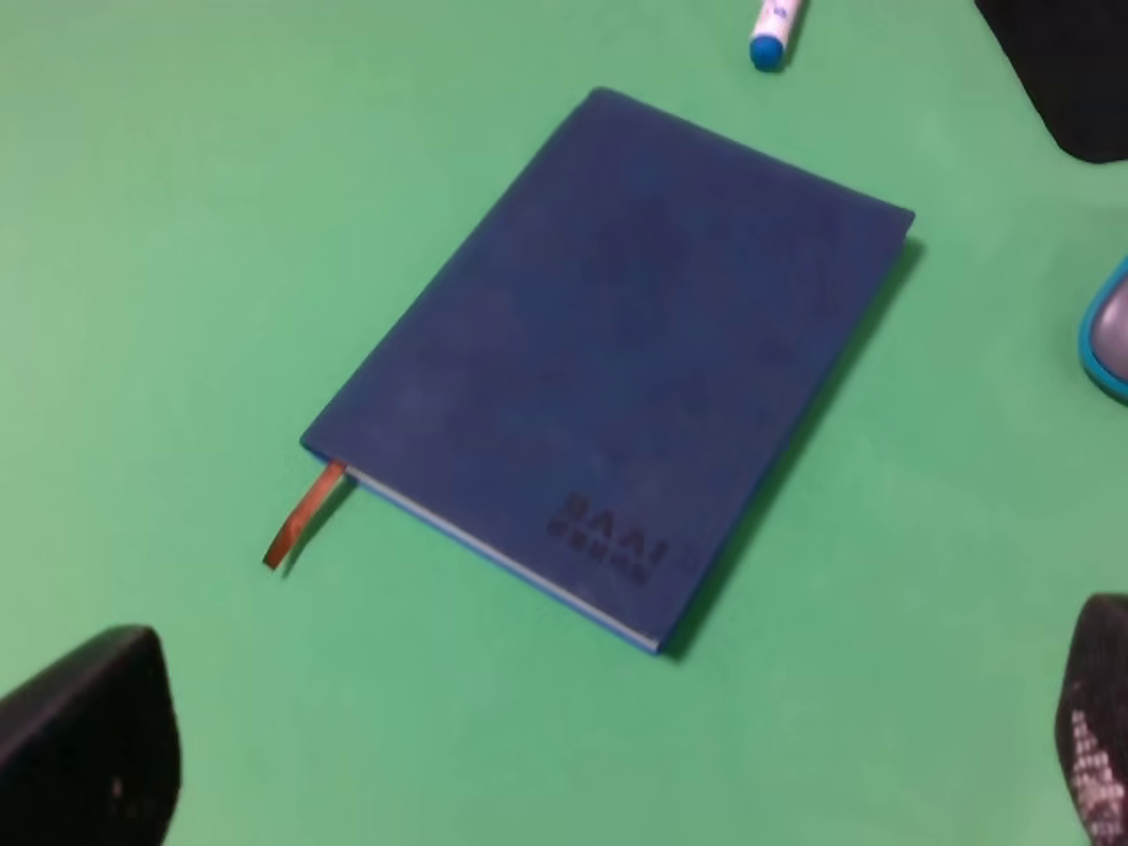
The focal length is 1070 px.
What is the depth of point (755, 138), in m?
0.478
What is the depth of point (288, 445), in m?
0.407
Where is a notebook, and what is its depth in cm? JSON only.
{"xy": [615, 351], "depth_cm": 41.1}
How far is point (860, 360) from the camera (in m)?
0.421
